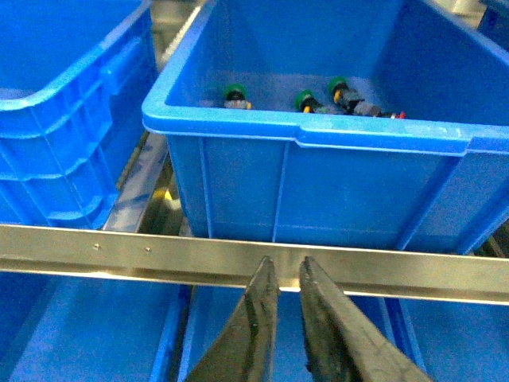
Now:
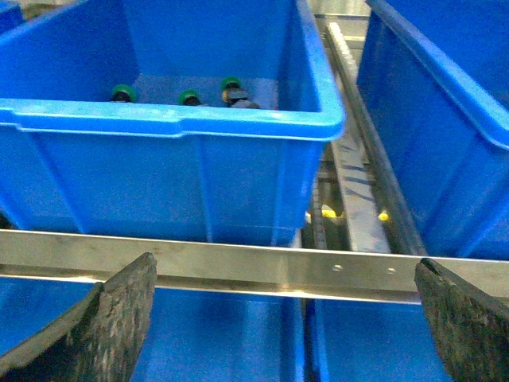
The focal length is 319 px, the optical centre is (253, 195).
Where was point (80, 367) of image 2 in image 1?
on the gripper
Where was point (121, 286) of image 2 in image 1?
on the gripper
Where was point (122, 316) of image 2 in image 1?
on the gripper
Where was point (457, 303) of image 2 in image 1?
on the gripper
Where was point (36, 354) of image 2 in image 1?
on the gripper
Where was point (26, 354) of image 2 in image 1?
on the gripper
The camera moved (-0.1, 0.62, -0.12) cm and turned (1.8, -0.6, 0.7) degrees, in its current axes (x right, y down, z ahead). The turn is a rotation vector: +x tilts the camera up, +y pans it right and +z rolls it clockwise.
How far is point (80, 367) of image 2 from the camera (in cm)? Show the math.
Same point in image 1: it moves with the camera, so can't triangulate
Estimated depth ≈ 6.5 cm
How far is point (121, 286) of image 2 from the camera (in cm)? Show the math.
Same point in image 1: it moves with the camera, so can't triangulate
Estimated depth ≈ 8.1 cm
